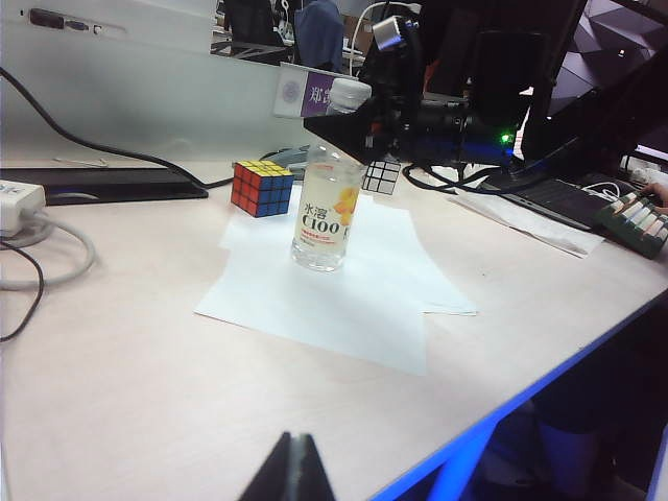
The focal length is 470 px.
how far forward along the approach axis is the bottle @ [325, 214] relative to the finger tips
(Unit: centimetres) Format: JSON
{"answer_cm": 39.2}

